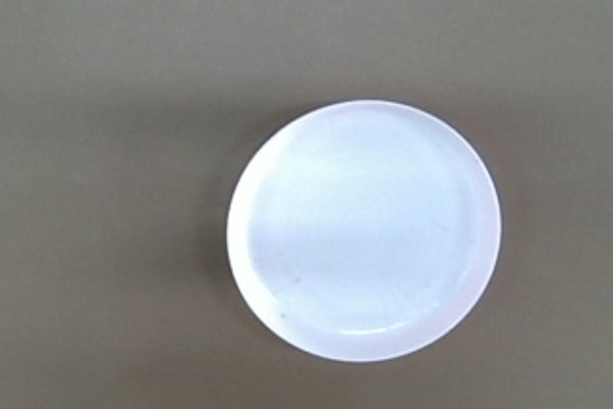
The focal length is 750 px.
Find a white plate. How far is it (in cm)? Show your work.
Position in the image: (364, 233)
Endpoints: (227, 230), (500, 230)
Size in pixels = 500 − 227 = 273 px
Real size ≈ 18.7 cm
Depth = focal length × real size / size in pixels = 750 × 18.7 / 273 = 51.4 cm
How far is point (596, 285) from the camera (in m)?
0.534
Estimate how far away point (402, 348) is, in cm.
52.9
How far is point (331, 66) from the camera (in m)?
0.497
